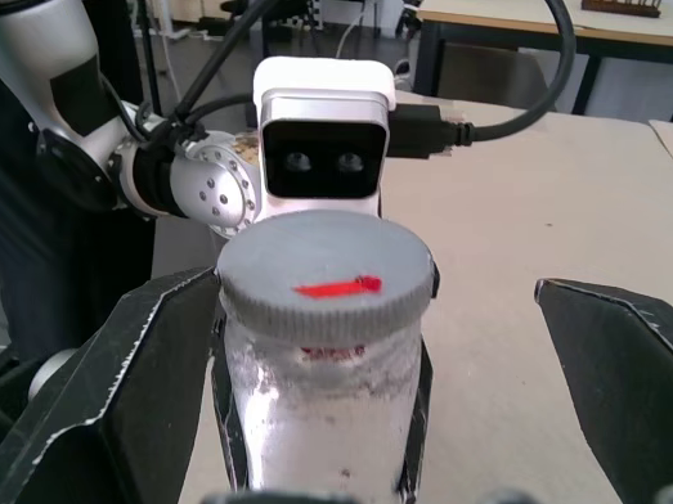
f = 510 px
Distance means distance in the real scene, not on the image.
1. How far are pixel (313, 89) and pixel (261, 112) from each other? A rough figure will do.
18 millimeters.
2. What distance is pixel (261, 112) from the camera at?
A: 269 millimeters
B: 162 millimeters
B
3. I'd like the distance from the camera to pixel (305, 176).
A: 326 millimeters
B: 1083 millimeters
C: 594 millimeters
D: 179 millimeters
D
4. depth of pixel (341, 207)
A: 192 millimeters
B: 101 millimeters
A
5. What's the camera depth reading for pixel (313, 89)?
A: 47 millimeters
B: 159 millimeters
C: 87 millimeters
B
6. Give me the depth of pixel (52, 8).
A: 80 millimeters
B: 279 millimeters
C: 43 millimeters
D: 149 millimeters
B
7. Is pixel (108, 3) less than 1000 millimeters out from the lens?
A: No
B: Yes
B
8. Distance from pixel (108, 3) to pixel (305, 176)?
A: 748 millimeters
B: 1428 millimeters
A
